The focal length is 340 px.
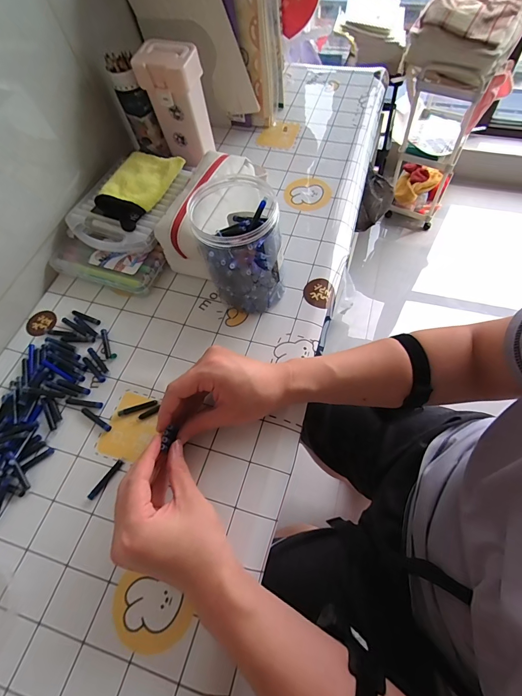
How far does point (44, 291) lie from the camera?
53.8cm

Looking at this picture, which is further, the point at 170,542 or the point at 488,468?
the point at 488,468

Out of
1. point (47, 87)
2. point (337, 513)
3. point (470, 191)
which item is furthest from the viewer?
point (470, 191)

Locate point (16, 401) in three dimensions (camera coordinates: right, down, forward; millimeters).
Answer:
(-298, 65, 449)

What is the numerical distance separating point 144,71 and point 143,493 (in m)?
0.544

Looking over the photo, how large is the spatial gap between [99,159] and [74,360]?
0.339 metres

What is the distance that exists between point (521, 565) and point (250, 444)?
276 millimetres

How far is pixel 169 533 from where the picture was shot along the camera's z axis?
30.5 centimetres

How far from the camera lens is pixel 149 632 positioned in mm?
338

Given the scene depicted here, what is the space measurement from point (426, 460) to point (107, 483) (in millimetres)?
427

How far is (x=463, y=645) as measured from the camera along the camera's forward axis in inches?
14.52

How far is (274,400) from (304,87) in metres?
0.709

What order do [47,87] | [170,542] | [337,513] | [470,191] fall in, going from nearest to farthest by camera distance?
[170,542]
[47,87]
[337,513]
[470,191]

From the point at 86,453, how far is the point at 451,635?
46.7 cm

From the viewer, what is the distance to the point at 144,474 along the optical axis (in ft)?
1.080

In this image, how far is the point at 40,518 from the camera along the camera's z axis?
396 mm

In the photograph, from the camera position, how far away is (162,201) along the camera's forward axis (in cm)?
53.1

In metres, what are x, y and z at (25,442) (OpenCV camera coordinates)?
(-0.270, 0.109, 0.422)

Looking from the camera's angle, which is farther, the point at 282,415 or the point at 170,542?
the point at 282,415

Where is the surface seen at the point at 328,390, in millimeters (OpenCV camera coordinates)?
(78, 47, 381)

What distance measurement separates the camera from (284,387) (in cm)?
37.1

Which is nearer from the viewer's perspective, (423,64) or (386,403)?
(386,403)

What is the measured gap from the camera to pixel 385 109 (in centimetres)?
133.5
